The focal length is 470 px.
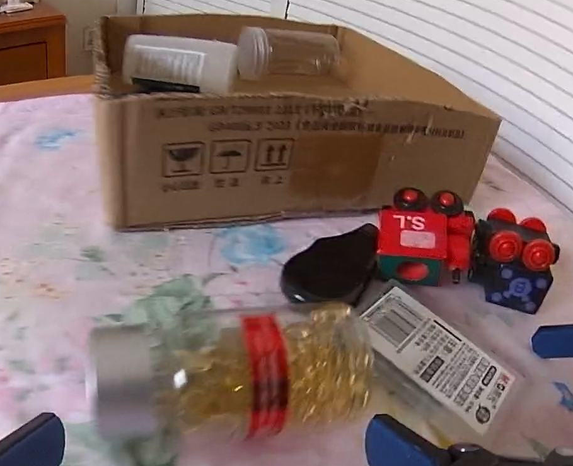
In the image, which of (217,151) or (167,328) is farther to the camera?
(217,151)

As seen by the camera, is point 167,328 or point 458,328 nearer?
point 167,328

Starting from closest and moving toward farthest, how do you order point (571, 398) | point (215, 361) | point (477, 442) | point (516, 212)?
point (215, 361) < point (477, 442) < point (571, 398) < point (516, 212)

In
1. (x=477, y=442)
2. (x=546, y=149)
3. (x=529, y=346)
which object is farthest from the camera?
(x=546, y=149)

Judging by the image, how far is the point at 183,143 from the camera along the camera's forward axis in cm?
21.9

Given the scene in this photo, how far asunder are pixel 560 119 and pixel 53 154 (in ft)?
1.756

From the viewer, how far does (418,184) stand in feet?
0.968

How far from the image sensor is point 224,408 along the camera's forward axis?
134 mm

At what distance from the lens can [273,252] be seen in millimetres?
250

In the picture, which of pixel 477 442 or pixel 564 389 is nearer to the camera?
pixel 477 442

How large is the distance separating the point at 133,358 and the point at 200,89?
258 mm

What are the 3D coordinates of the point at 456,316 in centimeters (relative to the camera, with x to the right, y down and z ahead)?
(9.2, 4.1, 23.9)

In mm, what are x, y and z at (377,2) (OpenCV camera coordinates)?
(150, -359, 660)

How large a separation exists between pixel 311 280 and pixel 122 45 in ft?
1.005

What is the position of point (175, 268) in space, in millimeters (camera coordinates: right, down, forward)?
(-54, 17, 224)

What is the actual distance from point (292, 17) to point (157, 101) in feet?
2.303

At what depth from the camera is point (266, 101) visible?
222 mm

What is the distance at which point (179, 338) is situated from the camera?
0.454 feet

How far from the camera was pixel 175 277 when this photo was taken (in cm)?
22.0

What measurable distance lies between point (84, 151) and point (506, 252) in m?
0.274

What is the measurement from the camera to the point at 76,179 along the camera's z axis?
27.4 cm

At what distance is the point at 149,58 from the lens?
329mm

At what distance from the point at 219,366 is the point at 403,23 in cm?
64.1
